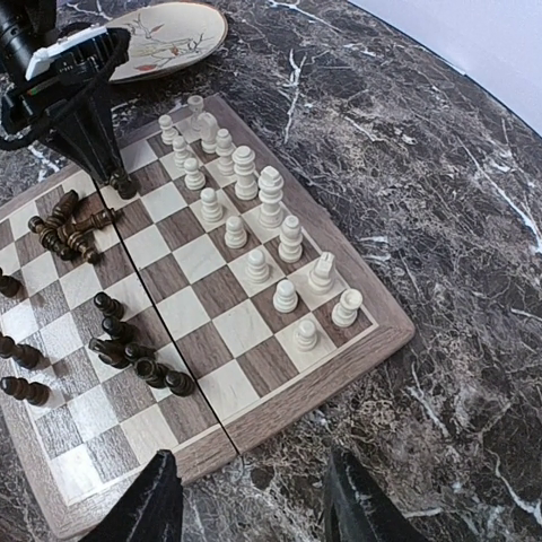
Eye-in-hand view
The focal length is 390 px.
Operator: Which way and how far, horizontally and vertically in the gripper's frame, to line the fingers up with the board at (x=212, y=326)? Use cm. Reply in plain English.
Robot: In the end effector's frame, pointing the fingers straight at the board at (x=212, y=326) calls for a shift of 2.7 centimeters left and 5.5 centimeters down.
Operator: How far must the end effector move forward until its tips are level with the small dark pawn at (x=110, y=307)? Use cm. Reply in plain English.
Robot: The gripper's remaining advance to be level with the small dark pawn at (x=110, y=307) is 14.7 centimeters.
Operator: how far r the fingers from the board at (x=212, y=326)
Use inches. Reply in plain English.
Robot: Distance from the claw tips to the board at (x=212, y=326) is estimated at 6.4 inches.
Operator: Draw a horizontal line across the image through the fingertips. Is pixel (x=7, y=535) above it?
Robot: No.
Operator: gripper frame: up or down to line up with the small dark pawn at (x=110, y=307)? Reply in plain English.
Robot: To aim directly at the small dark pawn at (x=110, y=307), the end effector must shift, in its own frame, down.
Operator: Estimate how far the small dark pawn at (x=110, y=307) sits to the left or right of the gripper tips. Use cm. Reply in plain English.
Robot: The off-center distance of the small dark pawn at (x=110, y=307) from the gripper centerline is 9.4 centimeters left.
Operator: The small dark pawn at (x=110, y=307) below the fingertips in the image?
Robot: No.
